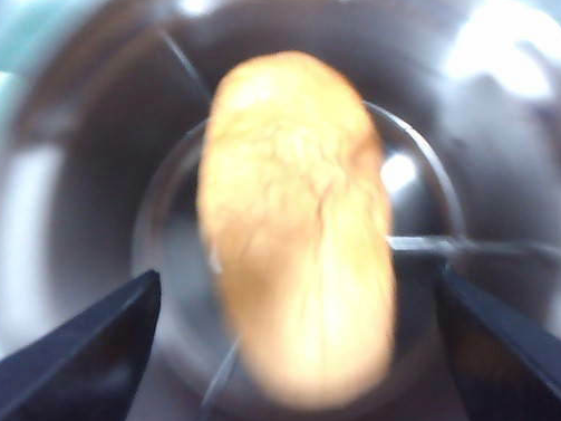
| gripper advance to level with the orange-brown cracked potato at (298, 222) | 0.8 centimetres. |
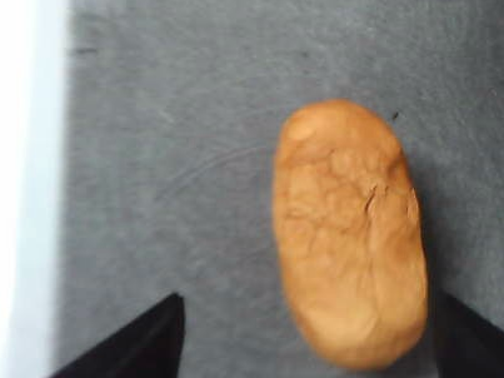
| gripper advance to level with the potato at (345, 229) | 5.9 centimetres. |
